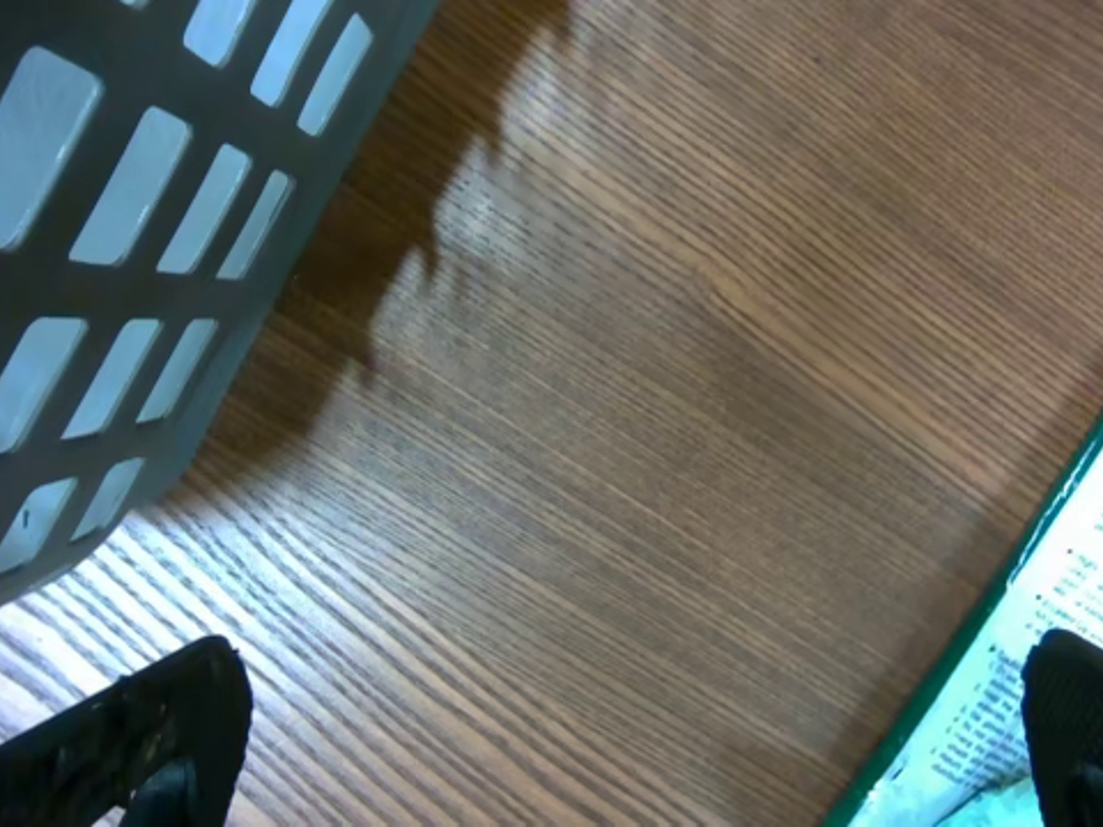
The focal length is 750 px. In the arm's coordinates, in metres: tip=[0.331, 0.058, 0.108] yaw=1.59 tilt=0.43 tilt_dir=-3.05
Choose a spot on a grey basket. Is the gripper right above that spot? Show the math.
Grey basket: at (134, 129)
Where the gripper would land: (650, 521)
Gap right in the picture ~ -0.085 m
Gap up in the picture ~ 0.081 m
Picture right, in the arm's axes = (cos(yaw), sin(yaw)) = (cos(1.59), sin(1.59)) = (-0.019, 1.000)
Picture up, in the arm's axes = (-sin(yaw), cos(yaw)) = (-1.000, -0.019)
Move = gap right * picture right + gap up * picture up = -0.085 * (-0.019, 1.000) + 0.081 * (-1.000, -0.019) = (-0.079, -0.087) m
Goal = tip + move = (0.331, 0.058) + (-0.079, -0.087) = (0.252, -0.029) m
Length of the move = sqrt((-0.079)**2 + (-0.087)**2) = 0.118 m
Lined up (within 0.02 m)? 0.118 >= 0.02, so no
